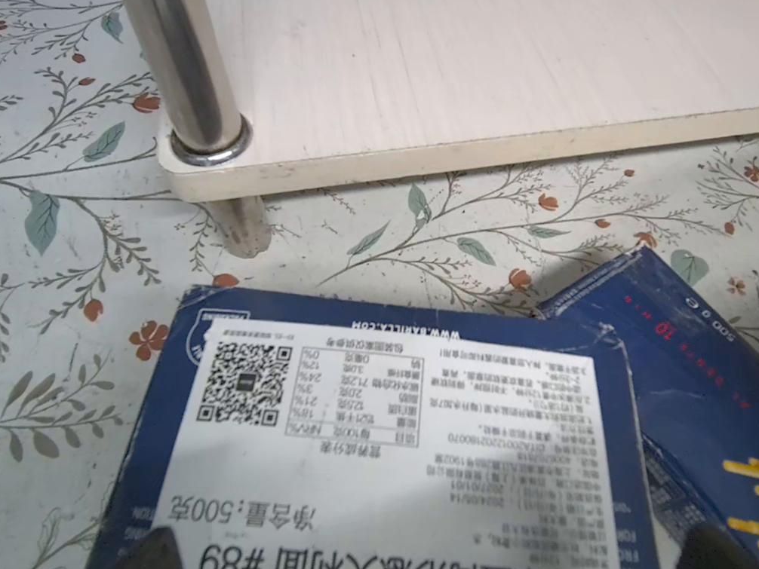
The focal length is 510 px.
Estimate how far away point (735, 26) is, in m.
0.28
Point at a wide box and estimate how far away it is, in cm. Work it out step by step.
Position in the image: (395, 463)
Edge pixels: (109, 503), (646, 503)
Span in pixels = 646 - 109 = 537 px
True span ≈ 13.6 cm
Depth = focal length · true span / span in pixels = 510 · 13.6 / 537 = 12.9 cm
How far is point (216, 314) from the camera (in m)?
0.15
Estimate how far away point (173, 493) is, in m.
0.12
